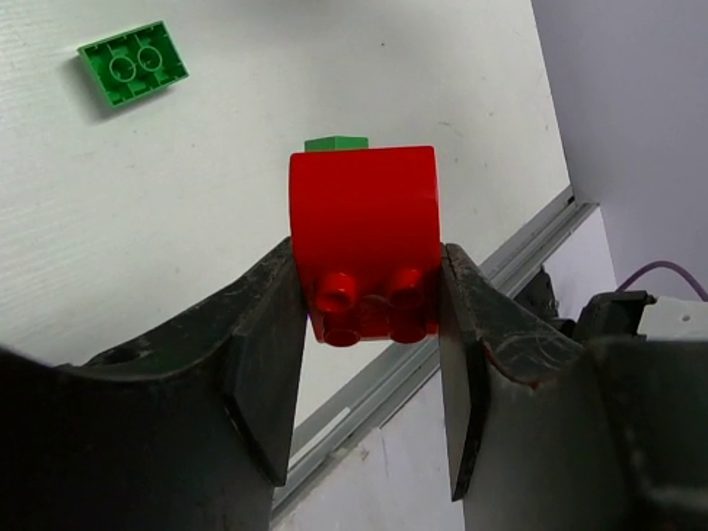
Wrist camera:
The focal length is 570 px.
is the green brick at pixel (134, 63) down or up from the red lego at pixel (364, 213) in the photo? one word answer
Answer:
Up.
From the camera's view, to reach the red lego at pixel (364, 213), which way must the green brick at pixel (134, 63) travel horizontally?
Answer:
Right.
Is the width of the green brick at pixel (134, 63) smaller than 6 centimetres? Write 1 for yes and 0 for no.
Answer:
1
